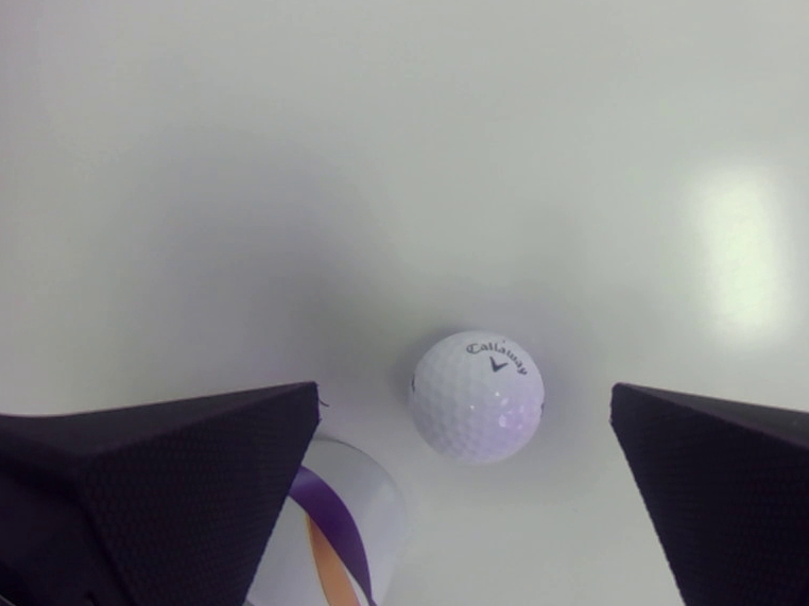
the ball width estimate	4.1 centimetres
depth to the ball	13.8 centimetres
